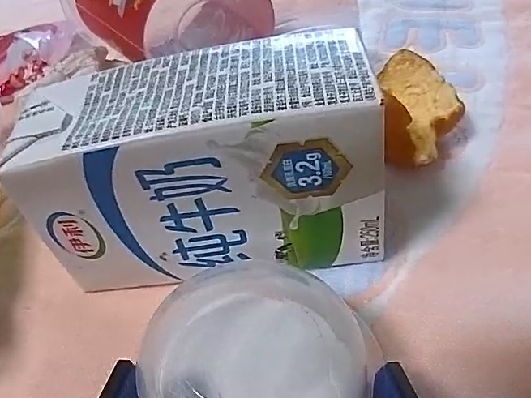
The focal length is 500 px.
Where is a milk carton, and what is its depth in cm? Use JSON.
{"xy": [156, 169], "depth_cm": 12.7}
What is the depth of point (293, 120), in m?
0.11
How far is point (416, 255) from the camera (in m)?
0.16
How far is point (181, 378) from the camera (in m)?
0.13
